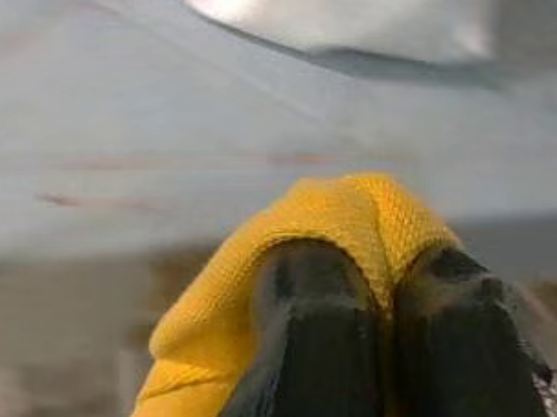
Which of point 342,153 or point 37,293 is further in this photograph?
point 342,153

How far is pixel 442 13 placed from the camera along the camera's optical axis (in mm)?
315

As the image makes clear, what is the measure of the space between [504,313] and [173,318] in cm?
5.0

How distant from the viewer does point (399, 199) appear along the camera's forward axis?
0.099 m

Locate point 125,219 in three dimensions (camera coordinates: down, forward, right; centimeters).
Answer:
(0.3, 20.4, -4.1)

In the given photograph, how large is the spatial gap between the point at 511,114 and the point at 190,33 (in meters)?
0.147

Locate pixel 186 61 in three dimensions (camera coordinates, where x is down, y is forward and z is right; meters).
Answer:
(-0.052, 0.273, -0.033)

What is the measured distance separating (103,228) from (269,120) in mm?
84

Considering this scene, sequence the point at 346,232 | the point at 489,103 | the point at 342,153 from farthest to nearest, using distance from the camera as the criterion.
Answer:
the point at 489,103, the point at 342,153, the point at 346,232

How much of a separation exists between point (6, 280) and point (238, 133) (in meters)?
0.095

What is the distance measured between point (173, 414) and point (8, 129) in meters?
0.134

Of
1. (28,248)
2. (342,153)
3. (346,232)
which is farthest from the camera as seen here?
(342,153)

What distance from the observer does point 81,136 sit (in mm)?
224

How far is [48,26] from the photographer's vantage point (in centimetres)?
26.1

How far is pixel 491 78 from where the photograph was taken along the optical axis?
354mm

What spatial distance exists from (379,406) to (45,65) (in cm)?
20.8

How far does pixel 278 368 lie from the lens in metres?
0.066

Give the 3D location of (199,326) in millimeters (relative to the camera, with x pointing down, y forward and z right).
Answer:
(16, 101, -11)

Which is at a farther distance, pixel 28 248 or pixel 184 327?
pixel 28 248

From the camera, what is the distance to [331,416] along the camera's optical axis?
0.202ft

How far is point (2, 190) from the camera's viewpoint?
7.78 inches

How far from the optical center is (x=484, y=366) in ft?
0.215
